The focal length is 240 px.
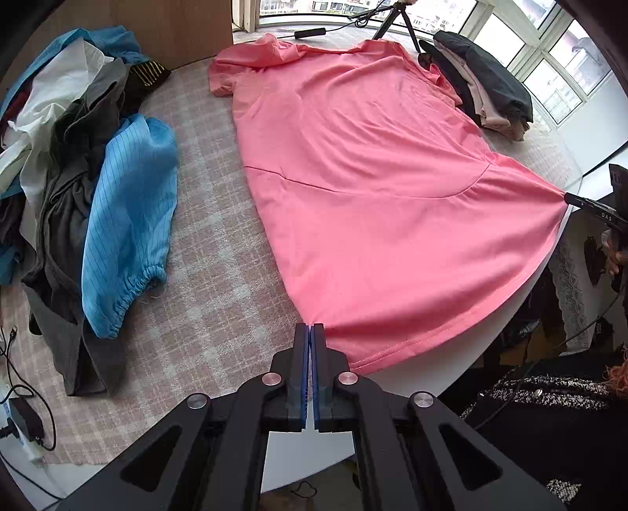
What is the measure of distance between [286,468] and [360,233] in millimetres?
240

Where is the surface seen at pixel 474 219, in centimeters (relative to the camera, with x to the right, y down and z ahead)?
(17.1, -4.7, 20.7)

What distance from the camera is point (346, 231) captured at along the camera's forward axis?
21.3 centimetres

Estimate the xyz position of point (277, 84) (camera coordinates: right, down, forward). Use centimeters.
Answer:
(-4.9, -26.9, 28.6)

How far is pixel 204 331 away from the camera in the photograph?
0.199m

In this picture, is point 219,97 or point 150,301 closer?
point 150,301

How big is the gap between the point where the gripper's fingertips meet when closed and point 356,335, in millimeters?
44

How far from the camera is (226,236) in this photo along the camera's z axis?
0.739 feet

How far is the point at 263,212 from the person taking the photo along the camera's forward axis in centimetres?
22.3

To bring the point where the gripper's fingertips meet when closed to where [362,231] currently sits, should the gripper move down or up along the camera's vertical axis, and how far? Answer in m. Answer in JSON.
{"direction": "up", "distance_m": 0.064}

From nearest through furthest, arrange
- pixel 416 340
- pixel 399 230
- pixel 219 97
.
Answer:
pixel 416 340 < pixel 399 230 < pixel 219 97

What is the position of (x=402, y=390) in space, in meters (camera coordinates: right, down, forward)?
(0.093, 0.127, 0.208)

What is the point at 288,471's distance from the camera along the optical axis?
0.570ft

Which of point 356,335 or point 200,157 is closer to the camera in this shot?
point 356,335

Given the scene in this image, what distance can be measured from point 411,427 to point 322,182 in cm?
22.3

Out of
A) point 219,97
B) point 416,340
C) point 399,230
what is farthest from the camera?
point 219,97

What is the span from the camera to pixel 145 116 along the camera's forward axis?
0.827 ft

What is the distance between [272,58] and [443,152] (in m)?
0.309

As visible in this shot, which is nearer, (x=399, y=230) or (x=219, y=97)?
(x=399, y=230)

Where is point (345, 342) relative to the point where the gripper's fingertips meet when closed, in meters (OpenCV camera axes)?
(0.024, 0.018, 0.026)

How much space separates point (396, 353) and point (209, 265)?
178mm

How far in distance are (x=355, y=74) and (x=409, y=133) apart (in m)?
0.167

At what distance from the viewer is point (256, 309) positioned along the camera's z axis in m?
0.212

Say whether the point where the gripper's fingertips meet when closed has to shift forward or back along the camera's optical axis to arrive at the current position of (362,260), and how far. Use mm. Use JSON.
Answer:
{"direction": "forward", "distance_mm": 65}

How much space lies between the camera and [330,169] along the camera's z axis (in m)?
0.239

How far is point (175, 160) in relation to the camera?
21.9 centimetres

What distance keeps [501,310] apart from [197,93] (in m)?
0.535
